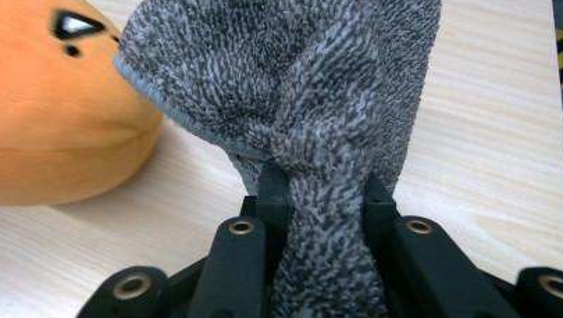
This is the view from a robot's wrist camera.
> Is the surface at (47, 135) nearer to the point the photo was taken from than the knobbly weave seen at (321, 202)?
Nope
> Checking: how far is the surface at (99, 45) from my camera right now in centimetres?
About 13.9 cm
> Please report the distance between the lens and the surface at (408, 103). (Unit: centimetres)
About 10.8 cm
